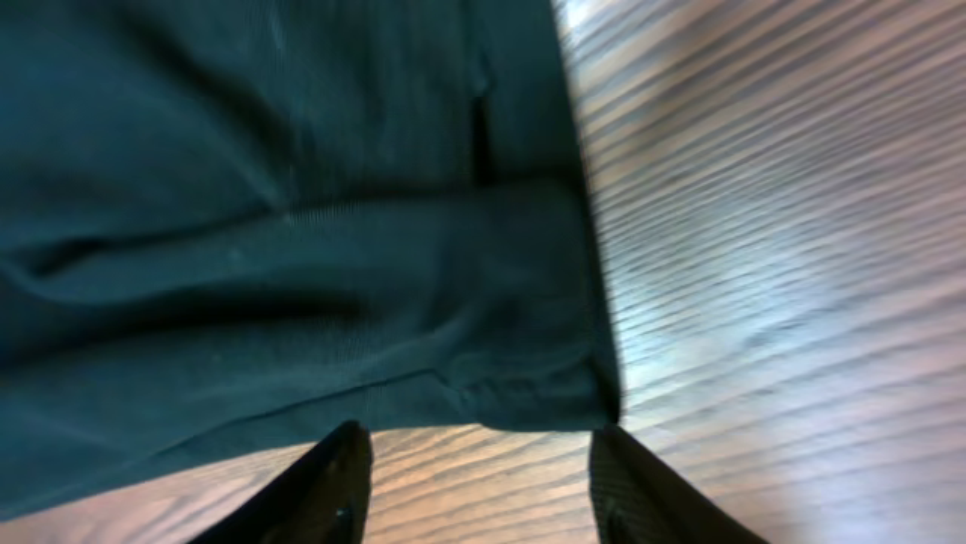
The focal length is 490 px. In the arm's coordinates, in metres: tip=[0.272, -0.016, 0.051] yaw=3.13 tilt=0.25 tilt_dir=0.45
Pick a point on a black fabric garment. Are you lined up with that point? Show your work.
Black fabric garment: pixel (296, 257)
Where the gripper would land: (523, 288)
Gap right in the image ≈ -0.074 m
Gap up in the image ≈ 0.001 m
Image right, in the arm's axes = (cos(yaw), sin(yaw)) = (cos(3.13), sin(3.13)) = (-1.000, 0.012)
Image up, in the arm's axes = (-sin(yaw), cos(yaw)) = (-0.012, -1.000)
Move = gap right × image right + gap up × image up = -0.074 × (-1.000, 0.012) + 0.001 × (-0.012, -1.000) = (0.074, -0.002) m
Target = tip + move = (0.272, -0.016) + (0.074, -0.002) = (0.346, -0.018) m
Distance to move = √(0.074² + (-0.002)²) = 0.074 m
Lined up (within 0.02 m)? 0.074 ≥ 0.02, so no
